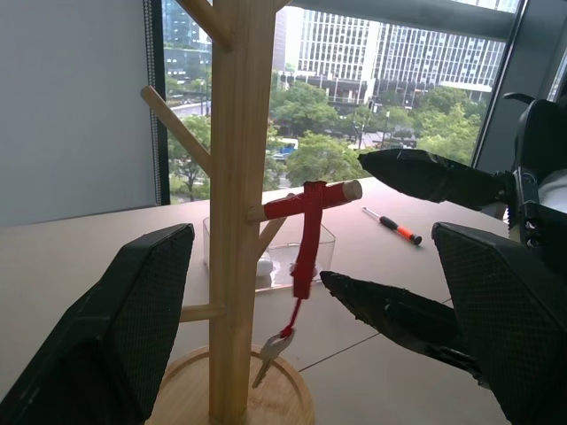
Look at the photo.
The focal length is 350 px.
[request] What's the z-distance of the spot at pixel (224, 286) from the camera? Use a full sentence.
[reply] Along the camera's viewing axis, the spot at pixel (224, 286) is 22.4 centimeters out.
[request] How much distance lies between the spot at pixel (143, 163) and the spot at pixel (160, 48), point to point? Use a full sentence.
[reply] The spot at pixel (143, 163) and the spot at pixel (160, 48) sit about 25.3 centimeters from each other.
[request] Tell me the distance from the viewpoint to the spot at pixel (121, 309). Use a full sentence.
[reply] Seen from the camera, the spot at pixel (121, 309) lies at a depth of 6.2 centimeters.
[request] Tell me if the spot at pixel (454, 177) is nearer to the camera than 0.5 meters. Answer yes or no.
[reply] Yes
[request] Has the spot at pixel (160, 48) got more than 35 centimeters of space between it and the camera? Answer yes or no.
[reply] Yes
